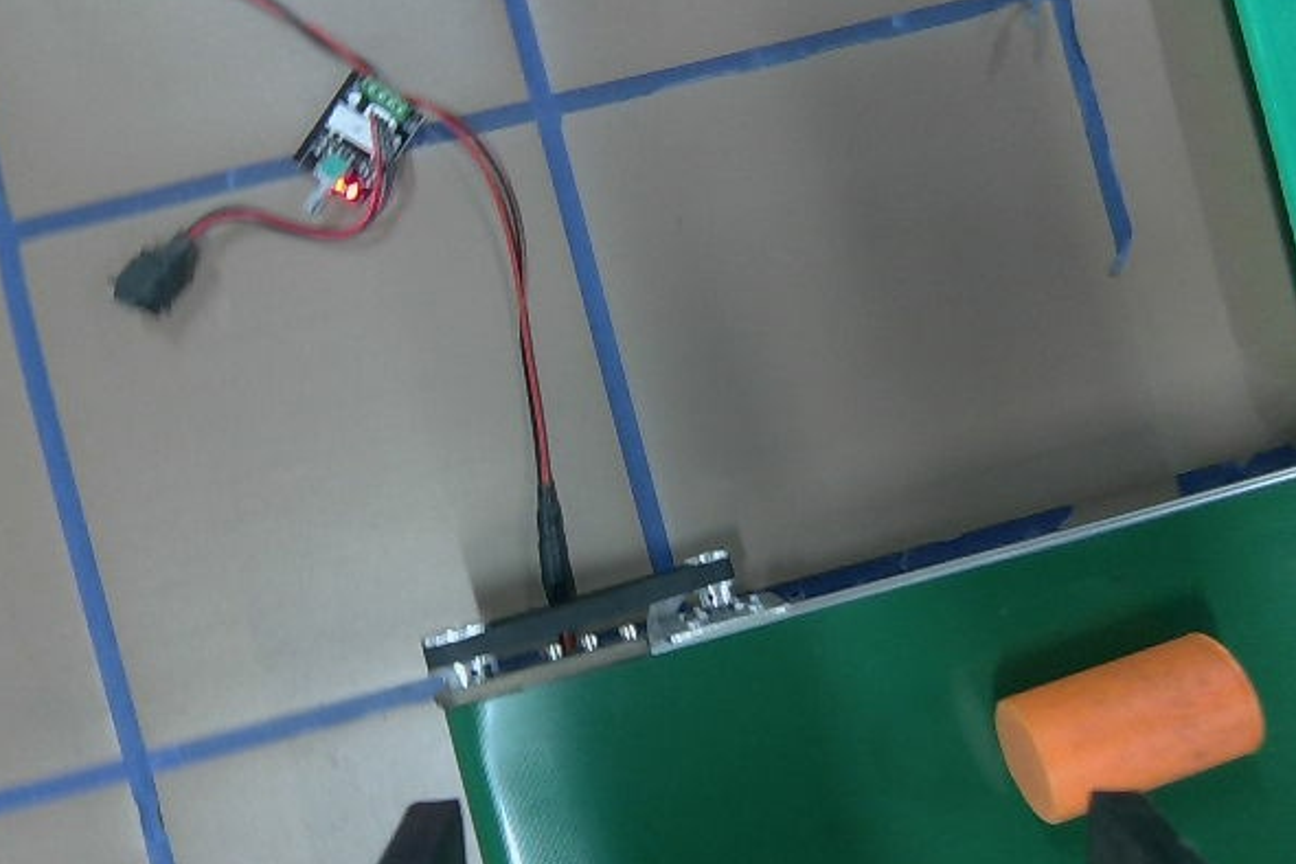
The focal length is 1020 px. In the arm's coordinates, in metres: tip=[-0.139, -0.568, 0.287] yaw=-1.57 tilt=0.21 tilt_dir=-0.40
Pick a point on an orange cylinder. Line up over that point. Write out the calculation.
Orange cylinder: pixel (1161, 713)
Spot straight below the gripper: (680, 653)
Gap right in the picture ≈ 0.170 m
Gap up in the picture ≈ -0.022 m
Picture right, in the arm's axes = (cos(yaw), sin(yaw)) = (cos(-1.57), sin(-1.57)) = (0.001, -1.000)
Picture up, in the arm's axes = (-sin(yaw), cos(yaw)) = (1.000, 0.001)
Move = gap right × picture right + gap up × picture up = 0.170 × (0.001, -1.000) + (-0.022) × (1.000, 0.001) = (-0.022, -0.170) m
New position = tip + move = (-0.139, -0.568) + (-0.022, -0.170) = (-0.161, -0.738) m
Length of the move = √((-0.022)² + (-0.170)²) = 0.171 m
Lined up already (within 0.02 m)? 0.171 ≥ 0.02, so no
